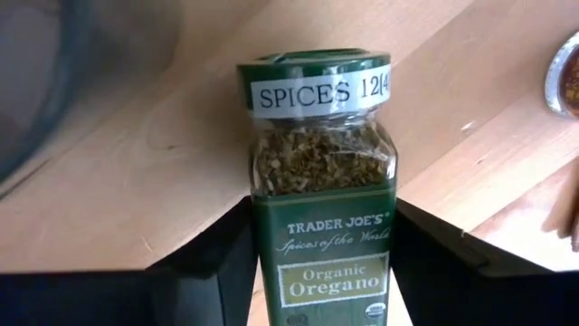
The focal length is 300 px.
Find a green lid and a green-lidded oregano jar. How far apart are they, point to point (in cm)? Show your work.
Green lid: at (294, 66), depth ≈ 7.2 cm
Green-lidded oregano jar: at (324, 159), depth ≈ 8.2 cm
Offset across the image ≈ 2.4 cm
Depth offset = 8.2 − 7.2 = 1.0 cm
Distance = √(offset across the image² + depth offset²) = √(2.4² + 1.0²) = 2.6 cm
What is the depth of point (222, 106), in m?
0.12
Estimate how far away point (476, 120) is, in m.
0.13
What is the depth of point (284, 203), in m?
0.08
